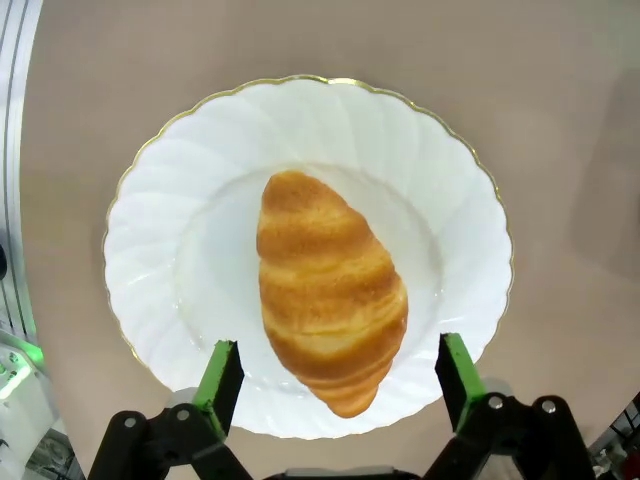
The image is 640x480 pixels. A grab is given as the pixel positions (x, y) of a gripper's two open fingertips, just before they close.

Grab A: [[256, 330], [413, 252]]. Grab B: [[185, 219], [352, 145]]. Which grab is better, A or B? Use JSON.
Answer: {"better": "A", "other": "slips"}

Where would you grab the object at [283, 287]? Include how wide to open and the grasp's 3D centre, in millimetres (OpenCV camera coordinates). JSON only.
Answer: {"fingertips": [[262, 335], [424, 273]], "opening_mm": 88, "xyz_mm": [9, 29, 174]}

